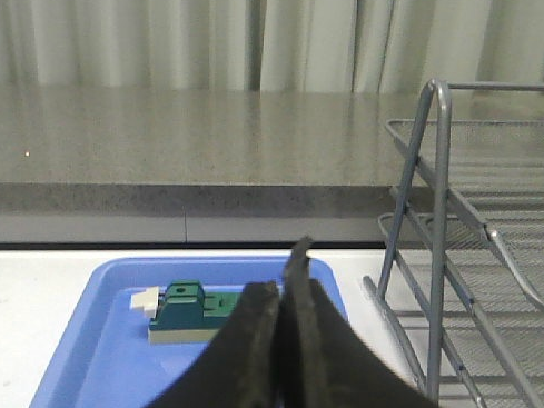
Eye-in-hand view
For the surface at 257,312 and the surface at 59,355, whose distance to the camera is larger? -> the surface at 59,355
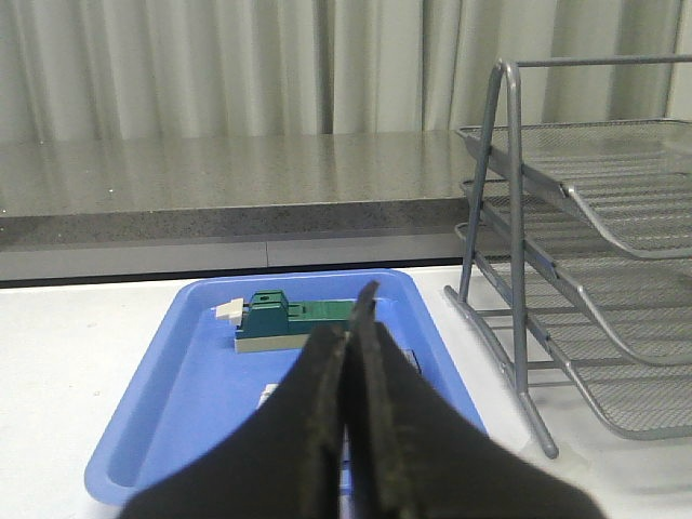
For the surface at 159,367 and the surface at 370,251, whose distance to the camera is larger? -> the surface at 370,251
